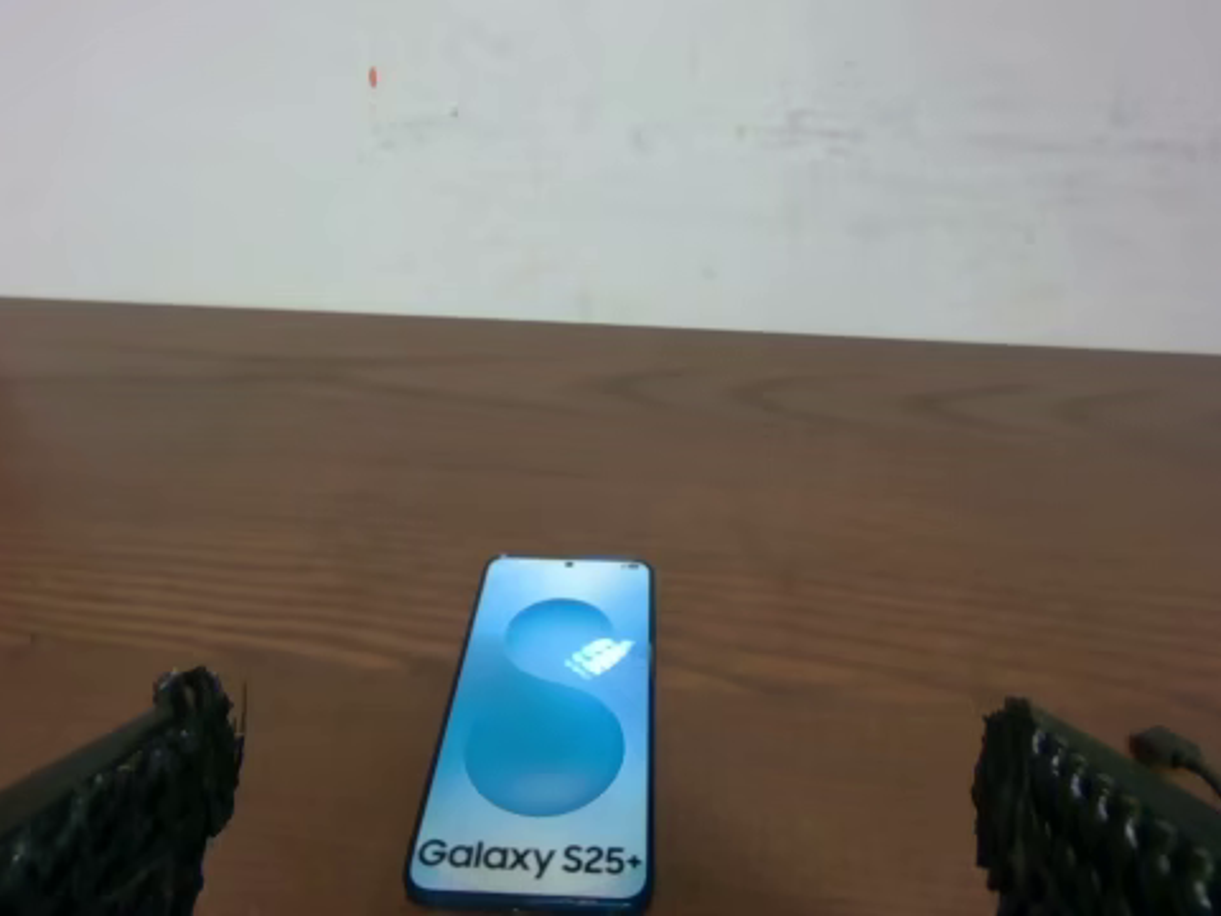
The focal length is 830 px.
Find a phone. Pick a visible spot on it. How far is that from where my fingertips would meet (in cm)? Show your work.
Where the fingertips would meet: pixel (598, 751), depth ≈ 9.5 cm
Phone: pixel (530, 840), depth ≈ 25.6 cm
Forward = object depth − fingertip depth = 25.6 − 9.5 = 16.1 cm
Right of the fingertips ≈ -2.3 cm
Down from the fingertips ≈ 8.5 cm
Total distance = √(forward² + right² + down²) = √(16.1² + (-2.3)² + 8.5²) = 18.4 cm
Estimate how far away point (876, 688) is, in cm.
32.4
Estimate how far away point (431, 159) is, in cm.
56.3
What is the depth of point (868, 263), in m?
0.58
